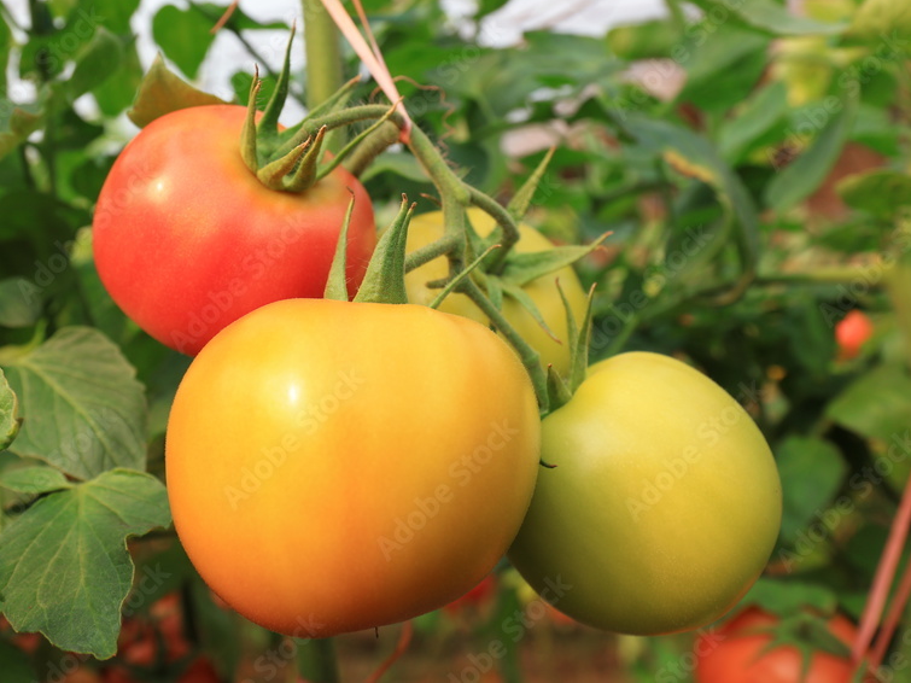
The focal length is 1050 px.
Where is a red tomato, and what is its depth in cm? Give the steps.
Location: (214, 231)
Edges: (93, 223), (373, 238)
Span in pixels = sqrt((373 - 93)^2 + (238 - 223)^2) = 280 px
Actual span: about 6.8 cm
Depth = focal length * actual span / span in pixels = 1050 * 6.8 / 280 = 25.5 cm
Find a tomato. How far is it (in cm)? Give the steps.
Location: (350, 462)
Edges: (173, 506), (535, 415)
Span in pixels = sqrt((535 - 173)^2 + (506 - 415)^2) = 373 px
Actual span: about 7.7 cm
Depth = focal length * actual span / span in pixels = 1050 * 7.7 / 373 = 21.7 cm
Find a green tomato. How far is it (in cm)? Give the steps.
Location: (648, 500)
Edges: (614, 630), (684, 365)
Span in pixels = sqrt((684 - 614)^2 + (630 - 365)^2) = 274 px
Actual span: about 6.7 cm
Depth = focal length * actual span / span in pixels = 1050 * 6.7 / 274 = 25.7 cm
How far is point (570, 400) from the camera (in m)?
0.274
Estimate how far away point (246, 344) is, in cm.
22.4
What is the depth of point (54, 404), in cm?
29.8
